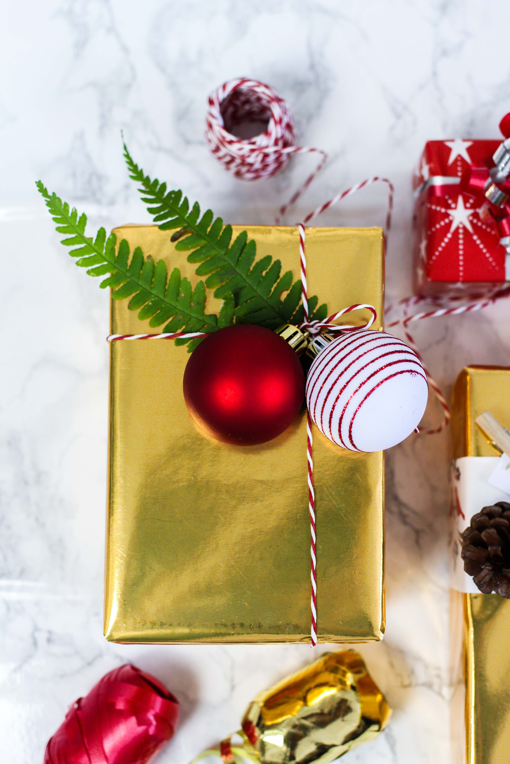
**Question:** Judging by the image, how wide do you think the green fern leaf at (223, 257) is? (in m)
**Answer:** About 0.036 m.

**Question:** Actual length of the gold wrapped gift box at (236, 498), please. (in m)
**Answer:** About 0.237 m.

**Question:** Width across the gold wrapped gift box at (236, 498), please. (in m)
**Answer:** About 0.153 m.

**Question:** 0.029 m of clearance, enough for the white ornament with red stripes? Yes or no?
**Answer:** No.

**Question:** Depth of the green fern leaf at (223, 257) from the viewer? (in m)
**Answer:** About 0.396 m.

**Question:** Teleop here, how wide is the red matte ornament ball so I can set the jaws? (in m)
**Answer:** About 0.058 m.

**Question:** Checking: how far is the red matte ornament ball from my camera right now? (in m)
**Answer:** About 0.342 m.

